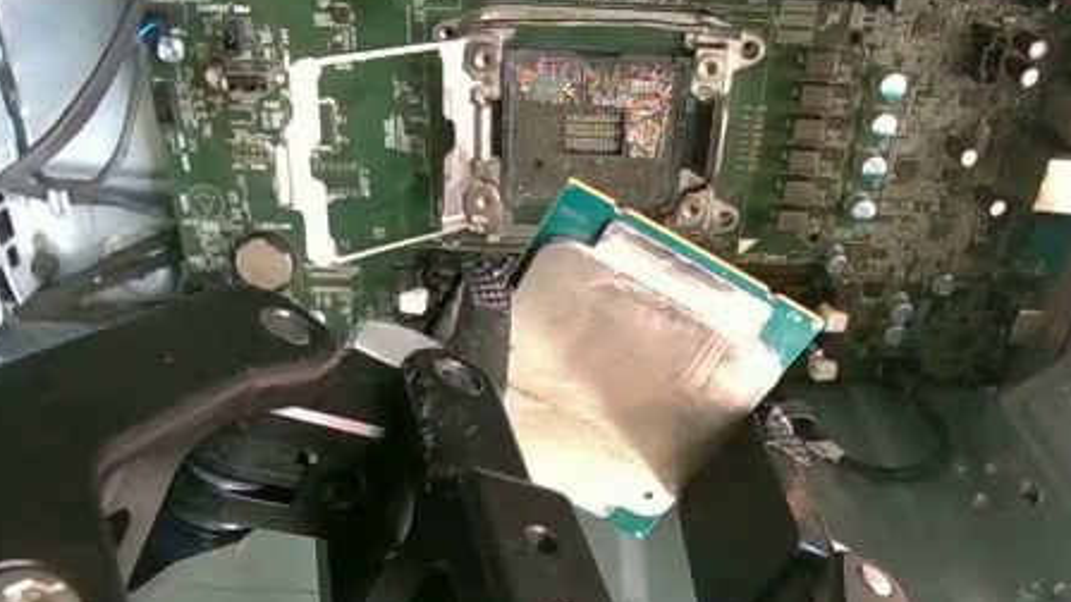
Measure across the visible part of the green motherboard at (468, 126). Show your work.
Physical size ~ 28.4 cm
Edges: (163, 126), (1036, 126)
Size in the image = 1036 - 163 = 873 px
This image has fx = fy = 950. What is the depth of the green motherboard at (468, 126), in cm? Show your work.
Depth = focal length * physical size / size in the image = 950 * 28.4 / 873 = 30.9 cm
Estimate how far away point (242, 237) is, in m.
0.330
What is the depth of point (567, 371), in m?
0.145
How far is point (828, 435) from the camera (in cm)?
33.6
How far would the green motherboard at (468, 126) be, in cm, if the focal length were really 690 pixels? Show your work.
Depth = focal length * physical size / size in the image = 690 * 28.4 / 873 = 22.4 cm
